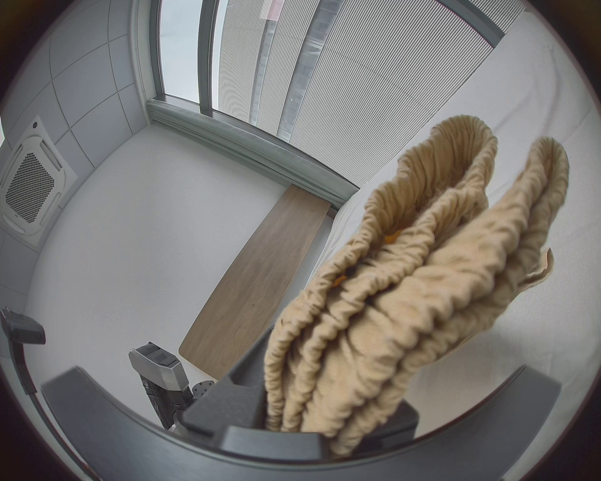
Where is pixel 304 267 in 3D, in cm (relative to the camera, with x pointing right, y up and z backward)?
(3.2, -18.0, -112.2)

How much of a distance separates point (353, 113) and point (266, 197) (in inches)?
35.17

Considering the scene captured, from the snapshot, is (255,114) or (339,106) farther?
(255,114)

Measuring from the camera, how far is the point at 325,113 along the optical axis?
2.841 ft

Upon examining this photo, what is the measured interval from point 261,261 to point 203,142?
132.0cm

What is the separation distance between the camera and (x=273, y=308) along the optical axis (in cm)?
93.7

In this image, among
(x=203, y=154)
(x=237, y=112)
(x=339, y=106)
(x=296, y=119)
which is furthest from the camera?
(x=203, y=154)

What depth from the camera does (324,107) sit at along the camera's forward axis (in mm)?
831

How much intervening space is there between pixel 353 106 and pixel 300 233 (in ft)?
2.964

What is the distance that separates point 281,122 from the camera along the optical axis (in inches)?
41.35

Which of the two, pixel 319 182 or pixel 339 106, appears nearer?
pixel 339 106

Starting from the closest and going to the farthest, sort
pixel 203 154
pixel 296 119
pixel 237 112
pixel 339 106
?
pixel 339 106 → pixel 296 119 → pixel 237 112 → pixel 203 154

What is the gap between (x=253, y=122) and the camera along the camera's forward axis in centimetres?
115.1

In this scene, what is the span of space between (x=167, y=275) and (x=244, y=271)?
21.22 inches

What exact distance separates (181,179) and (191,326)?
114.5 cm

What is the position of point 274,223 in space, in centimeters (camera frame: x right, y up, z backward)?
(-18.5, 13.1, -117.1)

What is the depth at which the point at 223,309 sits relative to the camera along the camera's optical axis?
2.850 feet

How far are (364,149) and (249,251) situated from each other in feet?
3.376

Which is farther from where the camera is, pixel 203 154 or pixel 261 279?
pixel 203 154

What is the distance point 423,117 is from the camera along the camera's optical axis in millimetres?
594

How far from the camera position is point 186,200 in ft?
3.578

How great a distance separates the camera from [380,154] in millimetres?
909

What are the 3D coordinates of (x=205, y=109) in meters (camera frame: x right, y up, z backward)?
(-0.916, 1.279, -1.156)
